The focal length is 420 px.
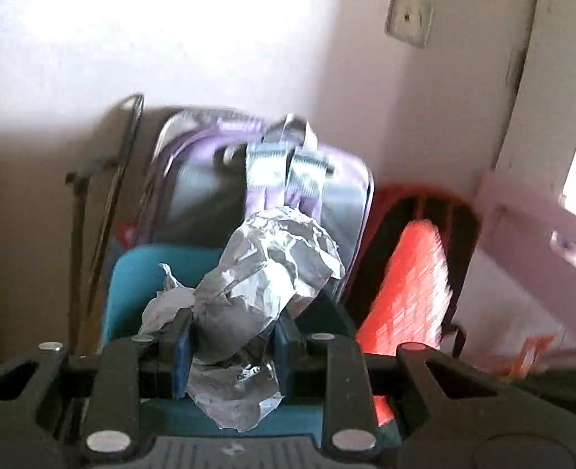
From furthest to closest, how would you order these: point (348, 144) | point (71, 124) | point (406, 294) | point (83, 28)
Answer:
1. point (348, 144)
2. point (71, 124)
3. point (83, 28)
4. point (406, 294)

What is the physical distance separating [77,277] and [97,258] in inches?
2.06

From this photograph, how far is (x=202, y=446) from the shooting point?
0.198 ft

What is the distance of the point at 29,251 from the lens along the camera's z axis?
649mm

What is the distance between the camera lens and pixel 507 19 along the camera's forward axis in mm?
675

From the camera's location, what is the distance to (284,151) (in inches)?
18.95

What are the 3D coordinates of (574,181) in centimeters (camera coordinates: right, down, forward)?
(52.5, -8.7, 62.5)

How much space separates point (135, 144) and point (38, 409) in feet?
2.000

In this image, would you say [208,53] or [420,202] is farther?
[420,202]

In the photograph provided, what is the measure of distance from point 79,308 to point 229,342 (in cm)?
61.6

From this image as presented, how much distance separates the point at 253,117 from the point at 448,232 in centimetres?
41.3

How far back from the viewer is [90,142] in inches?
23.90

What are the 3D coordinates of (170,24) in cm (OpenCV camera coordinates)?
(-17.1, -31.8, 55.9)

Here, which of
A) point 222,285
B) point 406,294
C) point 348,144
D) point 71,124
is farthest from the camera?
point 348,144

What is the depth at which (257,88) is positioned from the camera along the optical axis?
0.637 m

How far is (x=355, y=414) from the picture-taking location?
6.9 cm

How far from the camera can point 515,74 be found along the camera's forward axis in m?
0.727

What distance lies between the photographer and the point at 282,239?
5.63 inches

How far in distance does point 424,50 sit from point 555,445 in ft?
2.438

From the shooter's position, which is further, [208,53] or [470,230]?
[470,230]

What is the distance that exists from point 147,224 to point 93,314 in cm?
26.5

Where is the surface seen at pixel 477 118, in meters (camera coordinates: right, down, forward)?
(0.380, -0.220, 0.747)

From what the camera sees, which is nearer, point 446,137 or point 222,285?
point 222,285
